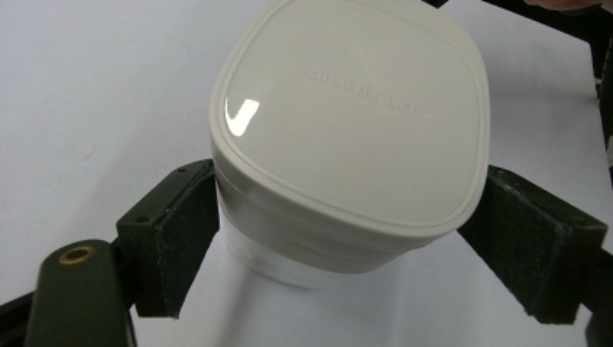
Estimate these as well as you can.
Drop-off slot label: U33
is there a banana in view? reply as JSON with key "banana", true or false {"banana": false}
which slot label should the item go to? slot U33
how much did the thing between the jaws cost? Can't tell its price from the photo.
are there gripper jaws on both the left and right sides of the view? yes, both sides
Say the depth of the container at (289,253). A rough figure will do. approx. 0.09 meters
